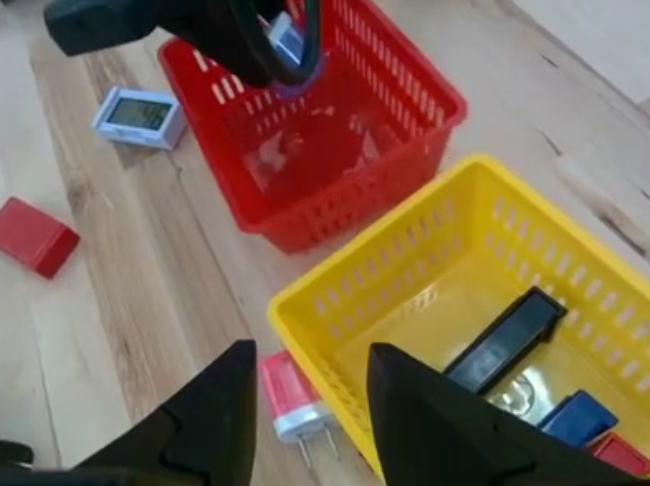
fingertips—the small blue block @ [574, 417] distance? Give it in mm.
About 135 millimeters
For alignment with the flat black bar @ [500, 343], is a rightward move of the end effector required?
Yes
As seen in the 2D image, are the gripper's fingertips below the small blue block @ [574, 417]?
No
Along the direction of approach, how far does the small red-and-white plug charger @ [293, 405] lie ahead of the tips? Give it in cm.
About 10.0 centimeters
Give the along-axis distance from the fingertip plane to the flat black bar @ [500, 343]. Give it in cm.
About 9.3 centimeters
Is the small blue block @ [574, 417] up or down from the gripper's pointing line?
Down
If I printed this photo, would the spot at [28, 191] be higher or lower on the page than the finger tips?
Higher
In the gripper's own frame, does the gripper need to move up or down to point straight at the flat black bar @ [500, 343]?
Down
